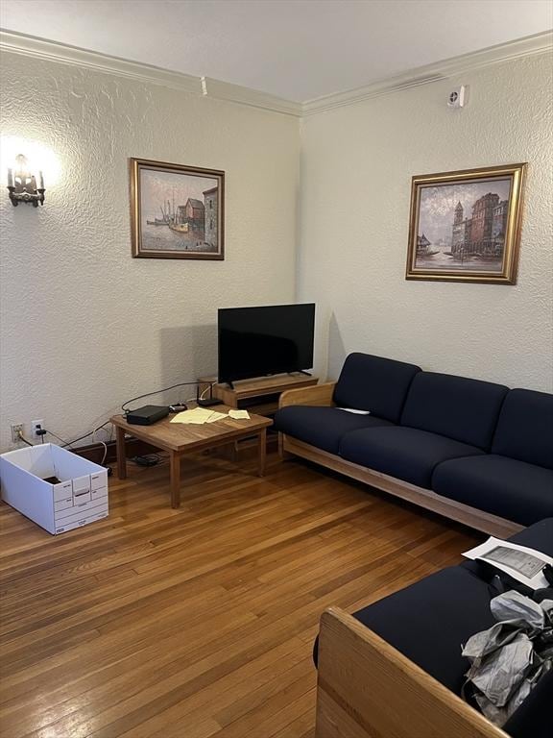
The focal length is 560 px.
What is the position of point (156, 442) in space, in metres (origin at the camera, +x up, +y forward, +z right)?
(-0.43, 3.30, -0.70)

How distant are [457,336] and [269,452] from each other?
5.43 ft

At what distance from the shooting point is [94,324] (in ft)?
12.4

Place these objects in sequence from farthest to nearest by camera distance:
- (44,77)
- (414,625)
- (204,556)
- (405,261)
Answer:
1. (405,261)
2. (44,77)
3. (204,556)
4. (414,625)

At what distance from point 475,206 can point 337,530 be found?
7.21ft

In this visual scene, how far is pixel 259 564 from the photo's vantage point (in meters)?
2.73

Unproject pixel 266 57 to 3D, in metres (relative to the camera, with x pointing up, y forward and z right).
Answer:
(1.94, 3.50, -0.06)

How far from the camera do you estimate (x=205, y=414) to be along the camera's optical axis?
376cm

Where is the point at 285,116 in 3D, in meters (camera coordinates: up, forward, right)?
(2.05, 4.57, 0.07)

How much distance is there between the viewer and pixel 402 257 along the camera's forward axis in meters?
4.06

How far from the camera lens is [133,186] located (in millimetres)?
3801

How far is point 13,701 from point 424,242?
3.41 m

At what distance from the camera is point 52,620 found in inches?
90.1

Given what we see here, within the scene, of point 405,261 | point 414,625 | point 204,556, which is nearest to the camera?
point 414,625

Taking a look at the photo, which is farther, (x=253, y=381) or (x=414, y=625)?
(x=253, y=381)

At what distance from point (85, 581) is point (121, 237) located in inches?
88.5

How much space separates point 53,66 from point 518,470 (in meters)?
3.52

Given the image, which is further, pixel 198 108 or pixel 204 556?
pixel 198 108

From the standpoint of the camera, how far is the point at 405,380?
386cm

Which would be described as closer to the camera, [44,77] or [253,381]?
[44,77]

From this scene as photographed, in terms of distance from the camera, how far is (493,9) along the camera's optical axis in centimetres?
280

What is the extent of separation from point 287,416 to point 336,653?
2467 mm

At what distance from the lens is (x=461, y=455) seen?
10.4 feet
